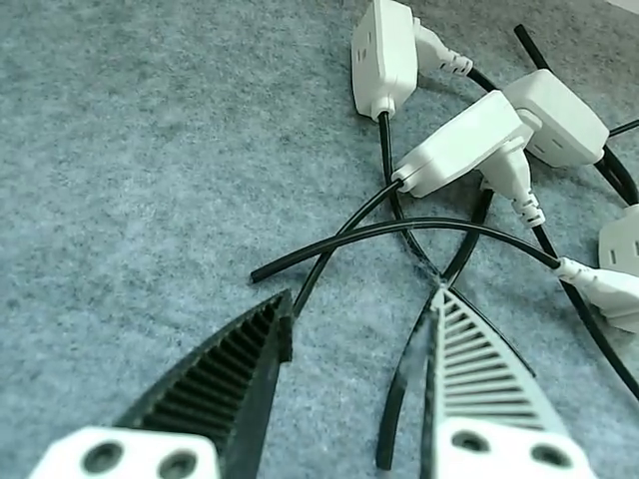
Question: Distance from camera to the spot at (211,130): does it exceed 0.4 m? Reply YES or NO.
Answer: NO.

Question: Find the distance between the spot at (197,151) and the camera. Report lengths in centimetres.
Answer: Around 20.8 cm.

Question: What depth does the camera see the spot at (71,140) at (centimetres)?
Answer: Around 19.5 cm.

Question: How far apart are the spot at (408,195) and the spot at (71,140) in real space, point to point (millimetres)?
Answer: Around 156 mm.

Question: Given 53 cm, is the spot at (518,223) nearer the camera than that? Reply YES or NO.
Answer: YES.

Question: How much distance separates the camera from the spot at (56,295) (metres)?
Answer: Around 0.162 m.

